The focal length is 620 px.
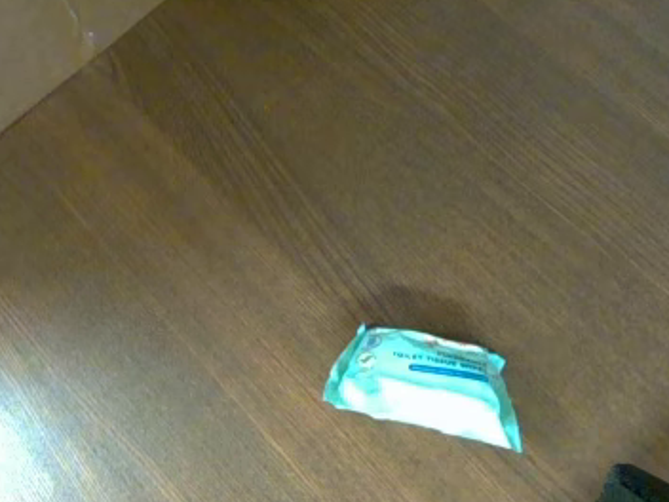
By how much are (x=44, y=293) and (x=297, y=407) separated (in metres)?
0.219

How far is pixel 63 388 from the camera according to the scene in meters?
0.443

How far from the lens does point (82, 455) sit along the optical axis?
0.427m

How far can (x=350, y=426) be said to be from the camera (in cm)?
42.7

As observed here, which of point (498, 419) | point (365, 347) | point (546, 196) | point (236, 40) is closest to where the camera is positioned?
point (498, 419)

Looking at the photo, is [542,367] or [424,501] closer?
[424,501]

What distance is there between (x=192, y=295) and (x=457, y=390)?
20.8cm

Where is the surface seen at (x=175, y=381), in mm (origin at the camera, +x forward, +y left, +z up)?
(443, 117, -96)

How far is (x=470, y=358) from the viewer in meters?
0.406

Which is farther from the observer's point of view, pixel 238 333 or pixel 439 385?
pixel 238 333

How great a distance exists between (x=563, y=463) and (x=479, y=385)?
9.2cm

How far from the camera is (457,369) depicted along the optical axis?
391 mm

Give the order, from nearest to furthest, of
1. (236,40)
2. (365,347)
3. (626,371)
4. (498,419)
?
(498,419) < (365,347) < (626,371) < (236,40)

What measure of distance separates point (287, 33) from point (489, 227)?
0.791ft

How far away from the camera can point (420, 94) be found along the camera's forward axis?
1.692 feet

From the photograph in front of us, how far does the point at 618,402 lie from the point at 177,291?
1.064 feet

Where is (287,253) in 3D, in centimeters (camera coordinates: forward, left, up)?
(47.3, 3.6, -0.3)

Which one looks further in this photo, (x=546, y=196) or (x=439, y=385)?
(x=546, y=196)

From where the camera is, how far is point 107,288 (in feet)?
1.539

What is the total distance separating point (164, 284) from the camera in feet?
1.537

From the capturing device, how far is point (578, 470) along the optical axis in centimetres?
41.3

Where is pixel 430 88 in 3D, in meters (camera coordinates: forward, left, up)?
(0.517, -0.077, 0.132)

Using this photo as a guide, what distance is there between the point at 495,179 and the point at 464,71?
0.100 meters
